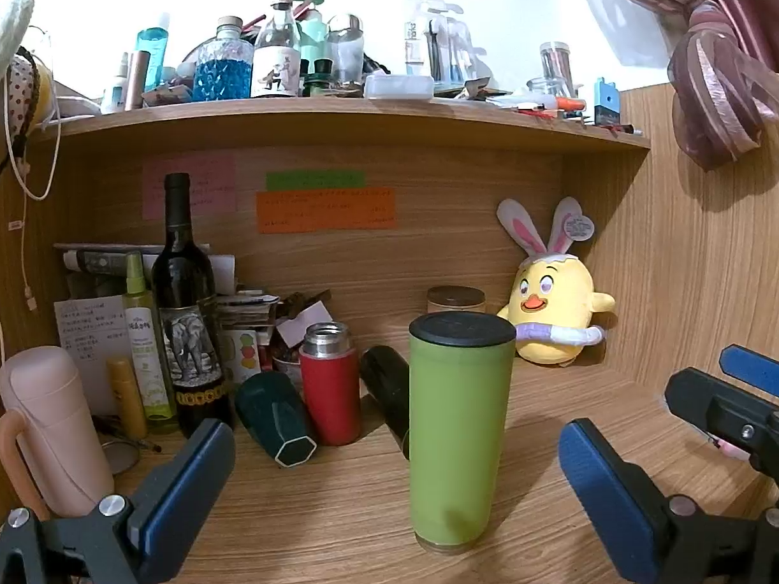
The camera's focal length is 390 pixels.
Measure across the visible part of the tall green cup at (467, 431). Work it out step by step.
True size ≈ 6.0 cm
Edge pixels: (409, 431), (504, 432)
Apparent size = sqrt((504 - 409)^2 + (432 - 431)^2) = 95 px
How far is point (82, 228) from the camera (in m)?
0.394
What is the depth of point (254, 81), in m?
0.325
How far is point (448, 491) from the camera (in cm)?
23.6
